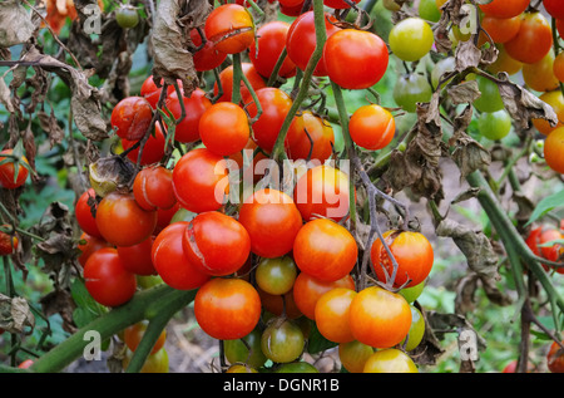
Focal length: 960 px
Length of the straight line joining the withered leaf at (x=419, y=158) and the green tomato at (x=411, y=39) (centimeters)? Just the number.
10.1
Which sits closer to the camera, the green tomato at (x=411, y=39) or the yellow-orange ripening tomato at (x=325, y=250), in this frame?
yellow-orange ripening tomato
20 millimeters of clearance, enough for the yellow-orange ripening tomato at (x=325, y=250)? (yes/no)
no
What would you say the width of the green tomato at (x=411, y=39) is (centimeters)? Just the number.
2.9
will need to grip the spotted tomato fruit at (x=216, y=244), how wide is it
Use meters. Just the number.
0.034
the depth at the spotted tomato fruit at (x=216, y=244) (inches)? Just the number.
18.9
